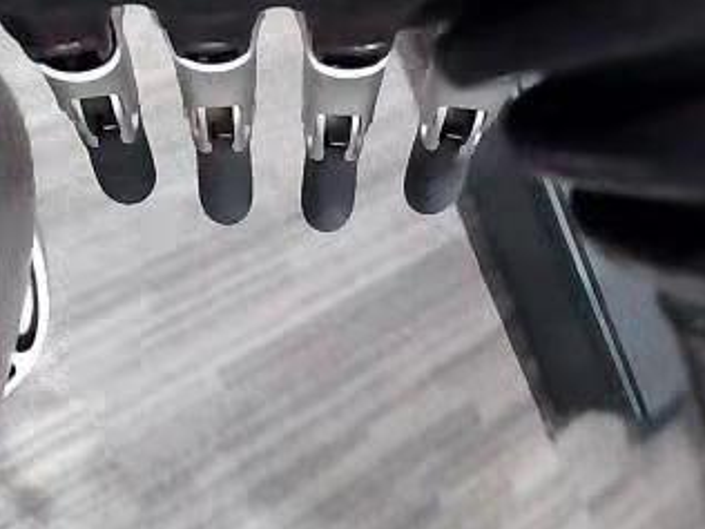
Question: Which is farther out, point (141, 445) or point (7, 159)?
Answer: The farther one is point (141, 445).

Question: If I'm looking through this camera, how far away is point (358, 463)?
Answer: Approximately 28 in.

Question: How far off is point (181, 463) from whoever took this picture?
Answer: Its depth is about 24 in.

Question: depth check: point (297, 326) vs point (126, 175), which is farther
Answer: Point (297, 326), it's more distant.

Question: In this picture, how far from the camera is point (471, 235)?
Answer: Its depth is about 32 in.

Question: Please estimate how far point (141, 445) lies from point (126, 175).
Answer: I get 20 in.

